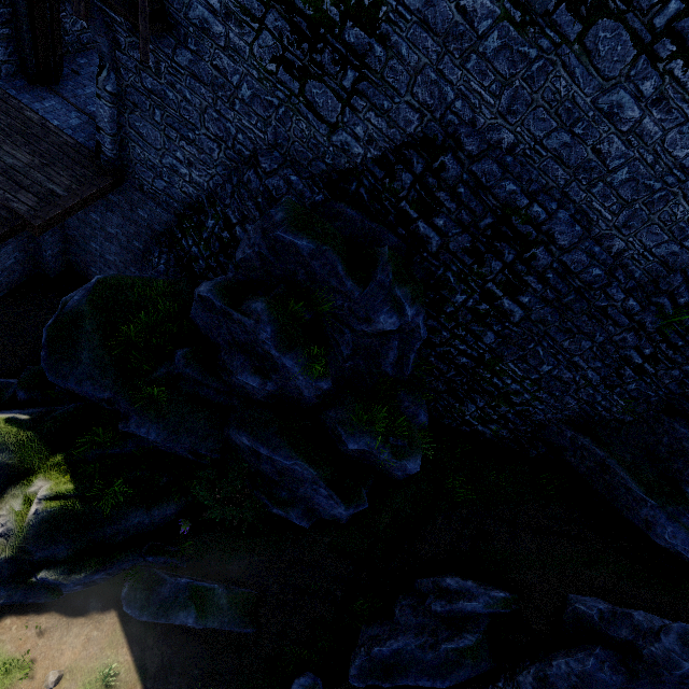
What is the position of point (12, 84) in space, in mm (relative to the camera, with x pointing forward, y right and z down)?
(9281, -8948, -7004)

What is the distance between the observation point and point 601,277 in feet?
26.2

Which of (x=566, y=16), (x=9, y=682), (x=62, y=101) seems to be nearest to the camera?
(x=566, y=16)

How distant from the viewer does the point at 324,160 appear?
8.13 m

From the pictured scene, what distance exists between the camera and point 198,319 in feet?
29.2

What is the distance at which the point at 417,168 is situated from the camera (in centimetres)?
750

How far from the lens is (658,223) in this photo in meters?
7.12

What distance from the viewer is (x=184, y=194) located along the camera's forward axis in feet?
32.7

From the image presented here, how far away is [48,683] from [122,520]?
3.62 m

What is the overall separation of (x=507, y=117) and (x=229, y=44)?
5.73m

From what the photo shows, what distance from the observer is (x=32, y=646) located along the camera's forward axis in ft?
28.2

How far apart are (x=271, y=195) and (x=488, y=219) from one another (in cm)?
513

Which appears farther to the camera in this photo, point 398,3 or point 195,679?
point 195,679

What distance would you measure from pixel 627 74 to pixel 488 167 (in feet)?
7.73

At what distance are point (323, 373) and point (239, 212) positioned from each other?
4949 millimetres

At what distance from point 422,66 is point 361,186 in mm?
2527

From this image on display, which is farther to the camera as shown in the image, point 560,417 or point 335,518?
point 560,417

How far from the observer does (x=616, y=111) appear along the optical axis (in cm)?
607

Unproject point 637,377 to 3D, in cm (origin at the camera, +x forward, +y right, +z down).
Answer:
(930, 792, 89)

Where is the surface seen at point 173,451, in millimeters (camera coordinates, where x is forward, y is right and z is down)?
(9305, -4609, 2893)

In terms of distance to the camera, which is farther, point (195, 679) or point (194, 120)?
point (195, 679)

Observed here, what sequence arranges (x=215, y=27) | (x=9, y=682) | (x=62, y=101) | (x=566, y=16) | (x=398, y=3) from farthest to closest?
(x=62, y=101) > (x=9, y=682) > (x=215, y=27) > (x=398, y=3) > (x=566, y=16)

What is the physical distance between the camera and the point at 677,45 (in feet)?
17.5
